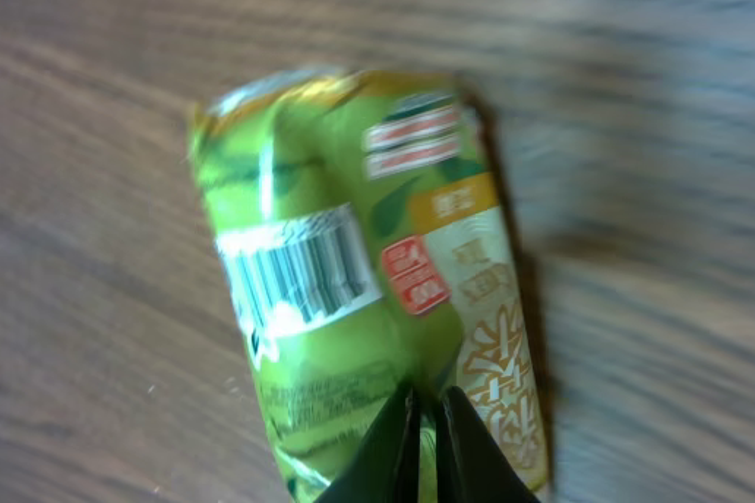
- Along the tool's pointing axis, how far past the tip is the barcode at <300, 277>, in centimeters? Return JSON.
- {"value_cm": 0.7}
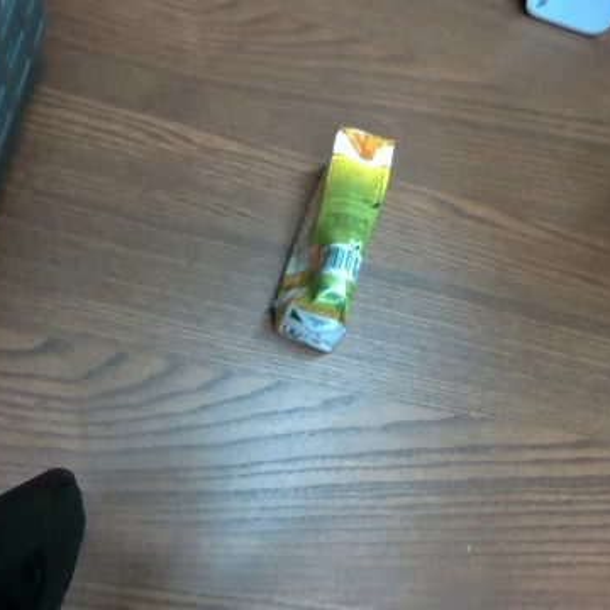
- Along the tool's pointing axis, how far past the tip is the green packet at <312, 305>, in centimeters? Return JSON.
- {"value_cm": 20.7}
